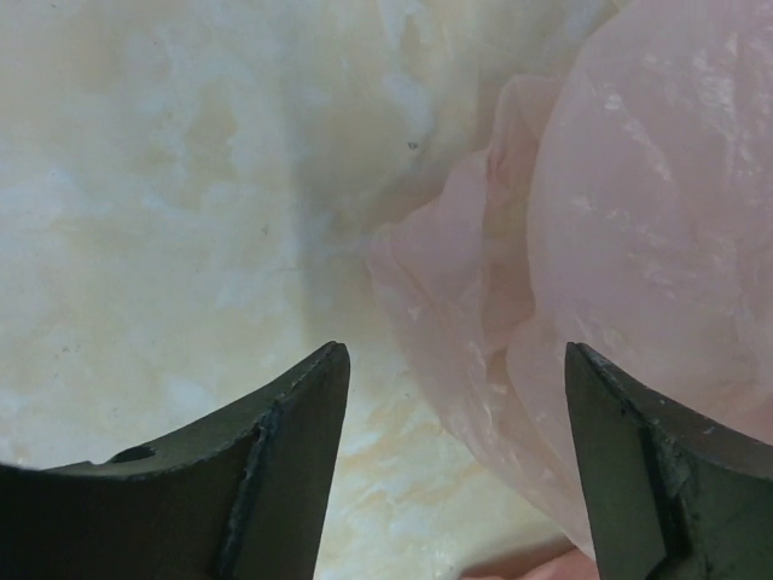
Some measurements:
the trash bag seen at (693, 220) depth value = 0.182 metres
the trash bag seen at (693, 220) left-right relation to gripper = Right
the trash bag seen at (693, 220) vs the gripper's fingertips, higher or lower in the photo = Higher
